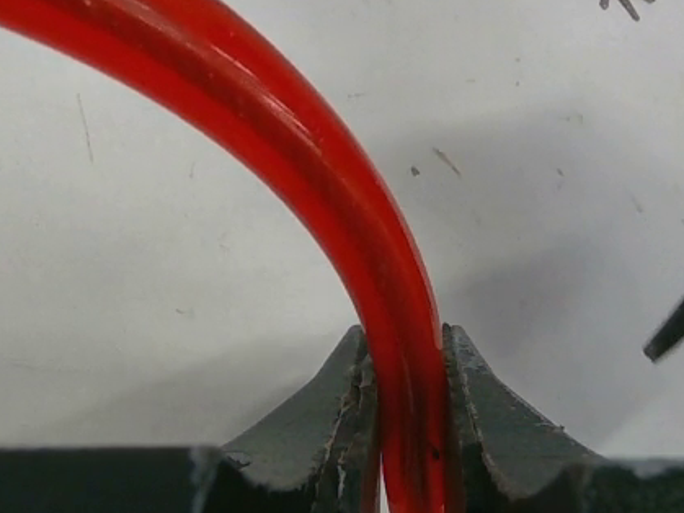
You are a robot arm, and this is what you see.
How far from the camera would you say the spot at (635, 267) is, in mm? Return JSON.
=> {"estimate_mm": 252}
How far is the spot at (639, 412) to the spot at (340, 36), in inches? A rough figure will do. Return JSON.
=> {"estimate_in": 7}
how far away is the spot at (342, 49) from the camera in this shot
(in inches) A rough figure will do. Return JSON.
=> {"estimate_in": 10}
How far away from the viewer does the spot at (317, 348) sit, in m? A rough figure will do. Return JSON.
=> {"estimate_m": 0.18}
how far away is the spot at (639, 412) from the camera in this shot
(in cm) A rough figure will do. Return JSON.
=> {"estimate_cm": 22}
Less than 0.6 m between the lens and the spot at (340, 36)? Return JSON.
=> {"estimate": true}
